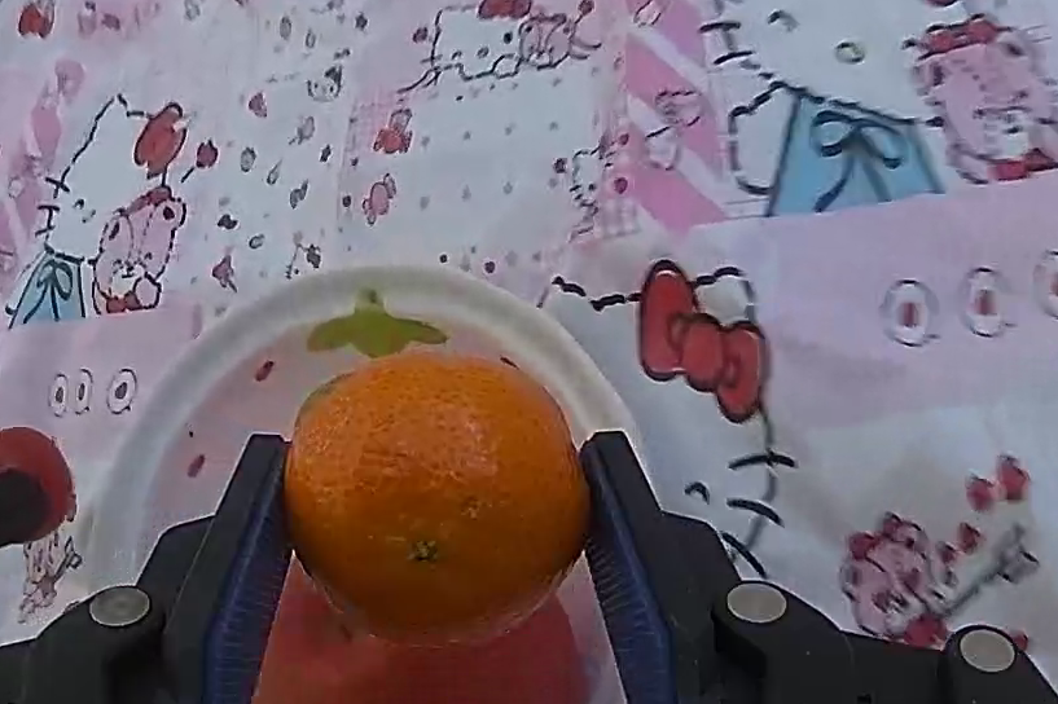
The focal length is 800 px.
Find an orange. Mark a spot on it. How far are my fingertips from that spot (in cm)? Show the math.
Where the fingertips would meet: pixel (443, 472), depth ~ 12.9 cm
Orange: pixel (437, 492), depth ~ 9.7 cm
Ahead = object depth - fingertip depth = 9.7 - 12.9 = -3.2 cm
Right of the fingertips ~ -0.1 cm
Down from the fingertips ~ -0.7 cm
Straight-line distance = sqrt(ahead**2 + right**2 + down**2) = sqrt((-3.2)**2 + (-0.1)**2 + (-0.7)**2) = 3.3 cm
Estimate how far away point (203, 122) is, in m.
0.35
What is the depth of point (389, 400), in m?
0.11
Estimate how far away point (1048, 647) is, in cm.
13.0
